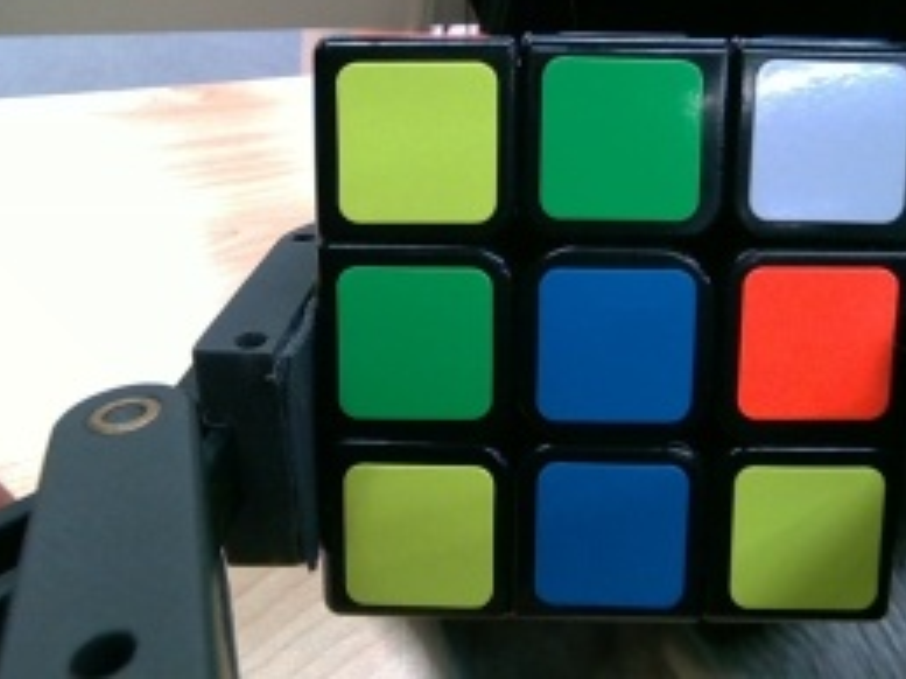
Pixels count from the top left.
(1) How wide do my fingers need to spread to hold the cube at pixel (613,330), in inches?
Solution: Approx. 2.5 in
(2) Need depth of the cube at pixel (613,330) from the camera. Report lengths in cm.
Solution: Approx. 8.3 cm
